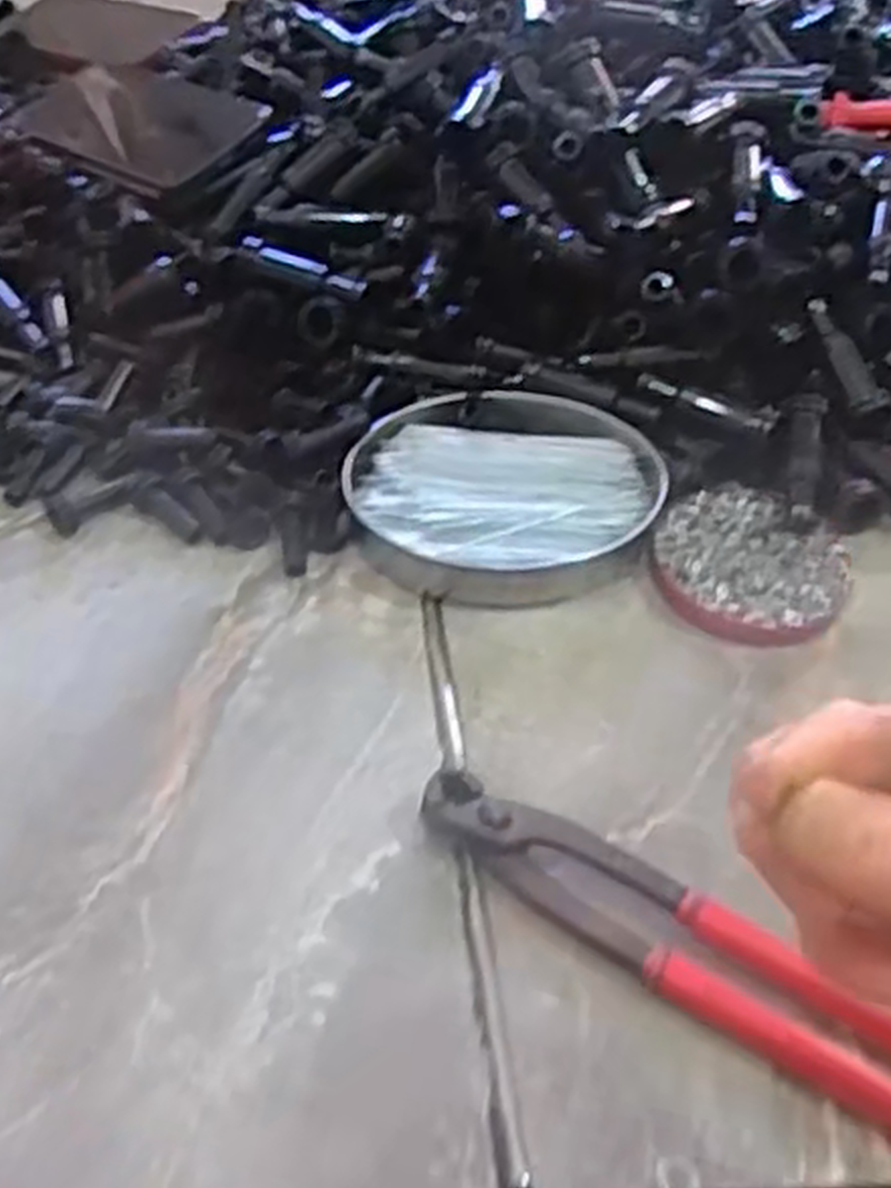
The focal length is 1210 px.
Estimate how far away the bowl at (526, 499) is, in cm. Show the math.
Edges: (341, 493), (668, 493)
Actual span ≈ 14.6 cm
Apparent span = 668 − 341 = 327 px
Distance from the camera = focal length × actual span / apparent span = 1210 × 14.6 / 327 = 54.0 cm
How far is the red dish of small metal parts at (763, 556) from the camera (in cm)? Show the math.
Edges: (649, 566), (849, 566)
Actual span ≈ 8.6 cm
Apparent span = 849 − 649 = 200 px
Distance from the camera = focal length × actual span / apparent span = 1210 × 8.6 / 200 = 52.0 cm
